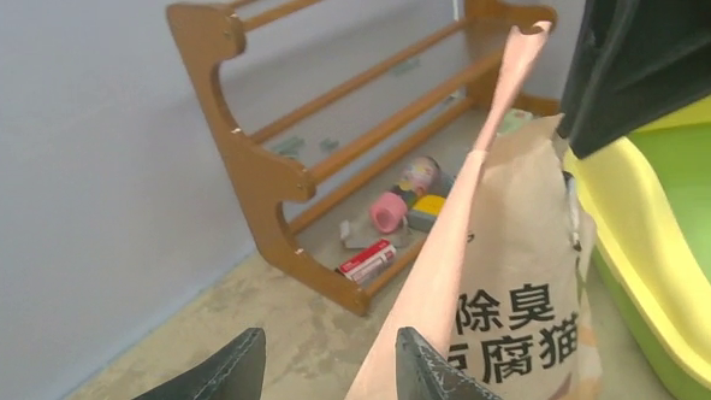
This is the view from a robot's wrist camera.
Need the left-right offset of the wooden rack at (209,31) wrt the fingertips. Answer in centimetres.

11.4 cm to the left

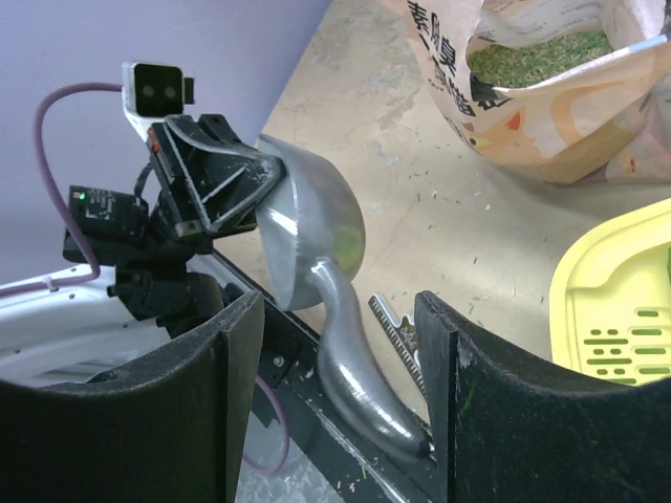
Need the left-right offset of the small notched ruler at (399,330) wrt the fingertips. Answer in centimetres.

6.5 cm to the right

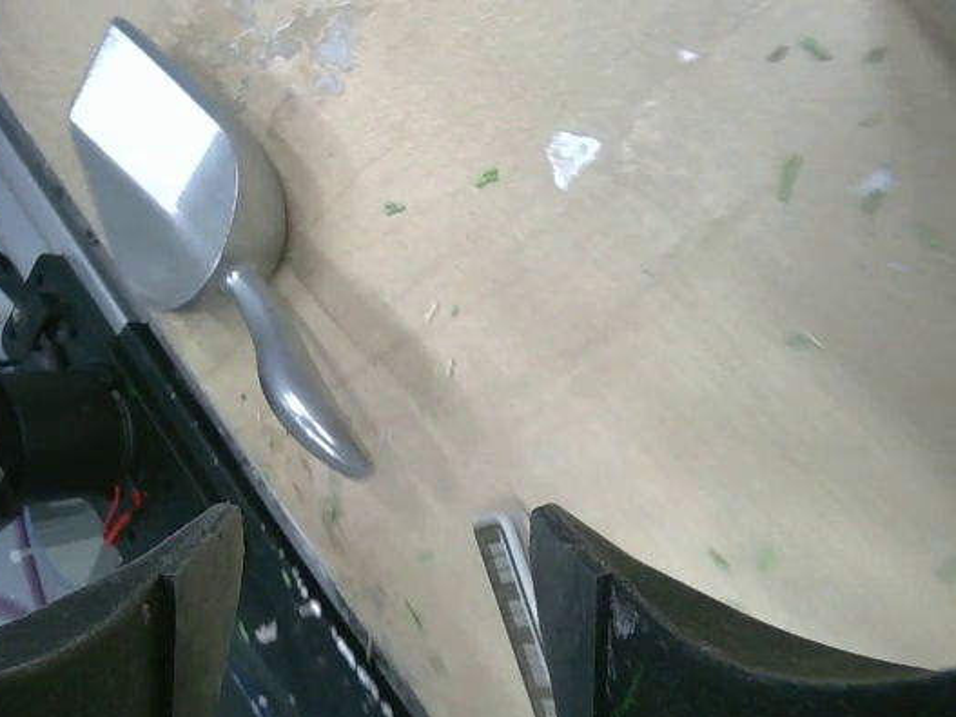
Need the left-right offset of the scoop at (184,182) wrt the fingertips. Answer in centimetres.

7.9 cm to the left

